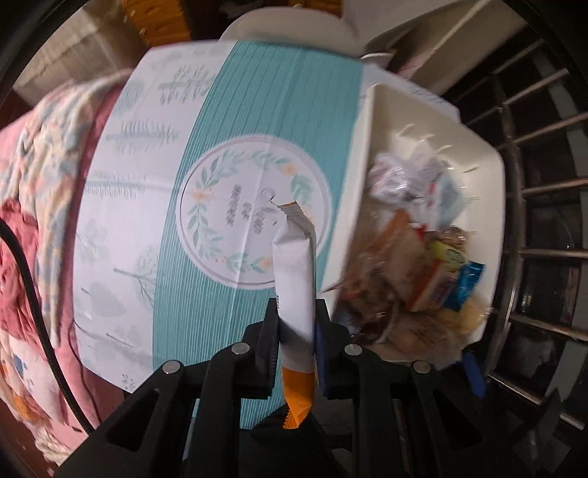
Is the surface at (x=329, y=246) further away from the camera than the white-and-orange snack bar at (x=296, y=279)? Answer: Yep
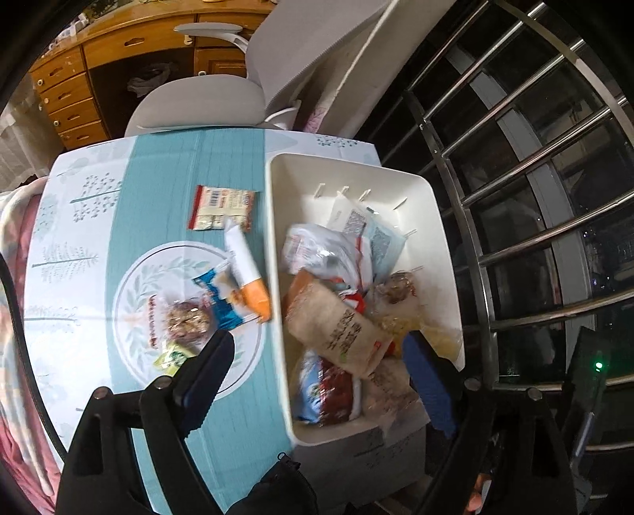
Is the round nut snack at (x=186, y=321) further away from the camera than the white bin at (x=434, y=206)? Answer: Nope
